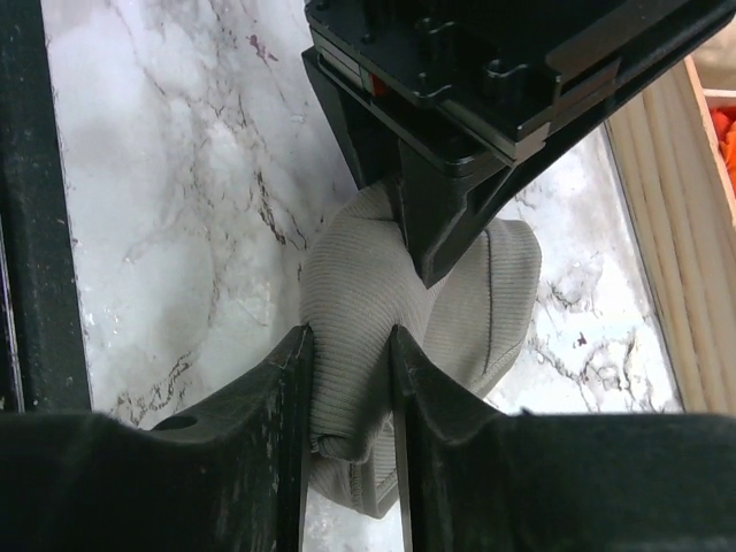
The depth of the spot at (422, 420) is 0.07 meters.
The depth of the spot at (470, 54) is 0.09 meters.
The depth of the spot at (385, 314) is 0.14 meters.
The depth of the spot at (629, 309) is 0.24 meters.
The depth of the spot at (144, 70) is 0.17 meters.
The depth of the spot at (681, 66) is 0.21 meters.
